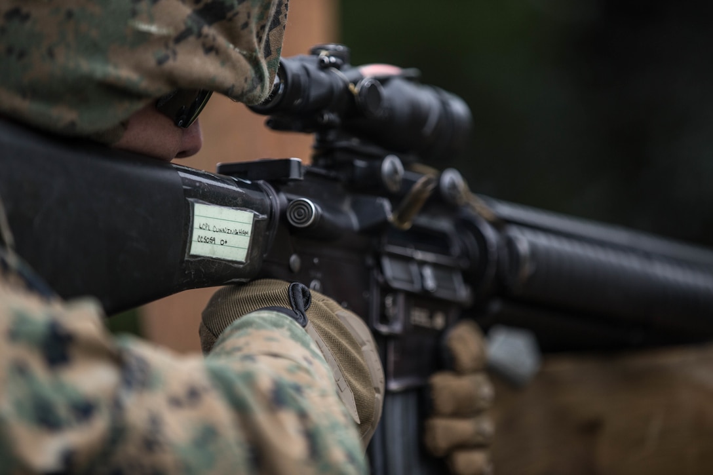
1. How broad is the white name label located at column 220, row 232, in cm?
About 3.1 centimetres.
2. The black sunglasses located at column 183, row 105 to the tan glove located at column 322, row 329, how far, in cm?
About 14.6 centimetres.
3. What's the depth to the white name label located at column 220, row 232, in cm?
About 60.8 centimetres.
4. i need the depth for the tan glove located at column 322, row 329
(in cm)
About 63.9 centimetres.
